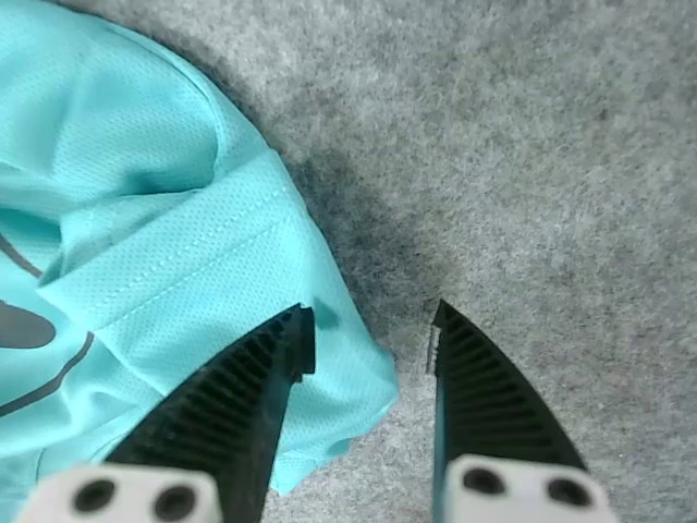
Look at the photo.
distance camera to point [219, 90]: 5 inches.
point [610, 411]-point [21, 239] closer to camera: Point [21, 239].
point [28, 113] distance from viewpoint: 5 inches.
